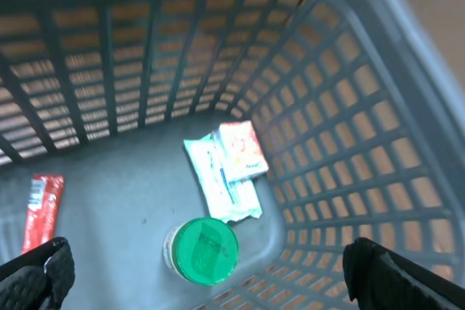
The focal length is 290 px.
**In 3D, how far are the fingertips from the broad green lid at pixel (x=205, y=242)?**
7.8 in, roughly.

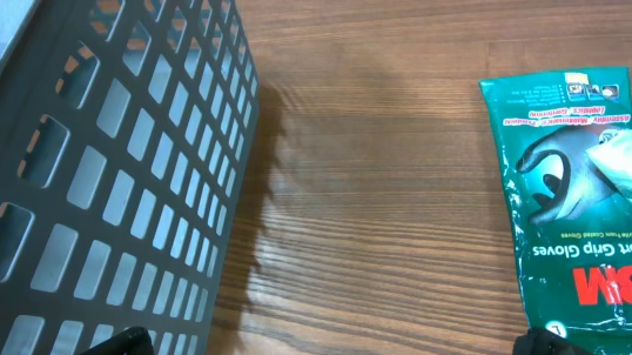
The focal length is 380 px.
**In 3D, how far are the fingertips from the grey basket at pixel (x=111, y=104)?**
6.3 in, roughly.

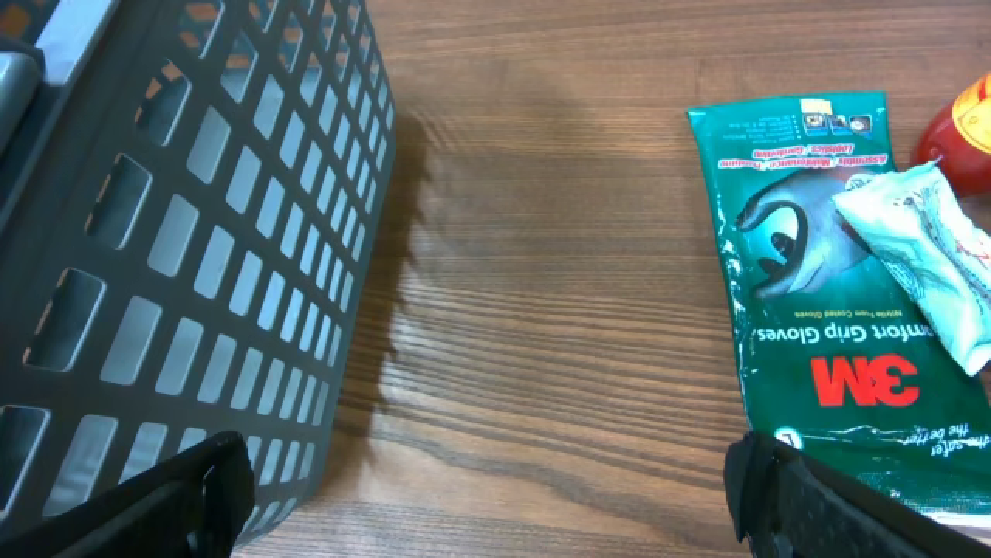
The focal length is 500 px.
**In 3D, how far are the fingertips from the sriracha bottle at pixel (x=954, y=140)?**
15.5 in, roughly.

